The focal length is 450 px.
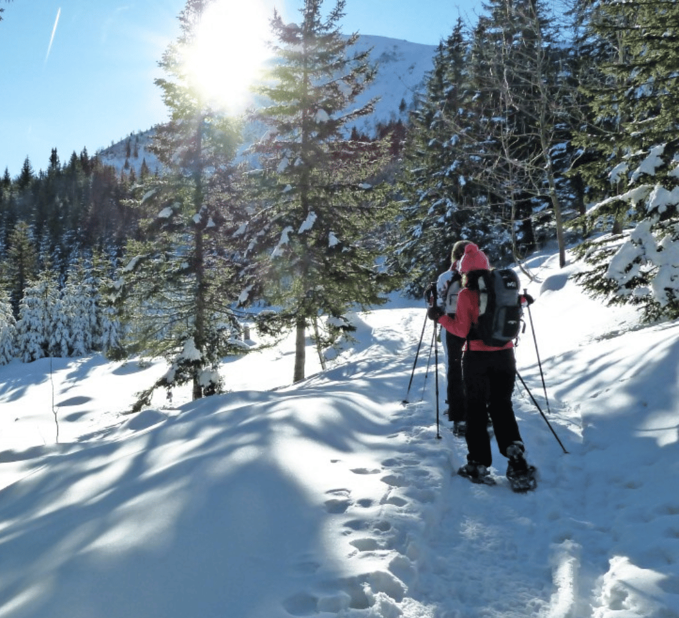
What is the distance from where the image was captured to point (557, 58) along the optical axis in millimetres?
30125

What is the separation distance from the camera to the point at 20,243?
52.1 metres

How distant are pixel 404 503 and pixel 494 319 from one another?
1.90 meters

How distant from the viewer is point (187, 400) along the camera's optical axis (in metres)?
20.9

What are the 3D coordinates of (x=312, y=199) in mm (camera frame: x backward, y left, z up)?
(-14672, 881, 3574)

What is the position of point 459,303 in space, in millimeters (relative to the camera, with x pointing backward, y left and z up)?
(-4574, -1228, 60)

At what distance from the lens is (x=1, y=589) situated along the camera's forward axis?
2.78 metres

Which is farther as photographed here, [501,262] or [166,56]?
[501,262]

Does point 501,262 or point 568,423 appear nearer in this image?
point 568,423

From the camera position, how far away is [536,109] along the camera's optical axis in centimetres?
1911

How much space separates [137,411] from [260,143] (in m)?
10.8

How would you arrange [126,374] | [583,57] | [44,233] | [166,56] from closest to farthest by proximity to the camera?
[166,56] → [583,57] → [126,374] → [44,233]

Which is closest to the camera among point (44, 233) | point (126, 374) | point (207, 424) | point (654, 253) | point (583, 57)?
point (207, 424)

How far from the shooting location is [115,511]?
11.4ft

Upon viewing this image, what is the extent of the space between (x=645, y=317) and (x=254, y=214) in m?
11.5

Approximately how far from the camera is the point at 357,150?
15.1 meters

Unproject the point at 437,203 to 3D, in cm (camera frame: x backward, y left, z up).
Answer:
(-2567, -565, 604)

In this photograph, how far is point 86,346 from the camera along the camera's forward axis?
158 feet

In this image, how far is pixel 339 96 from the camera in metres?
14.9

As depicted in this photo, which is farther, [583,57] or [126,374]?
[126,374]

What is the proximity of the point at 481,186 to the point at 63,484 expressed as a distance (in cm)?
2605

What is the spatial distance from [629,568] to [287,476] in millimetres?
2592

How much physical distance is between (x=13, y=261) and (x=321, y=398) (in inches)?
2392
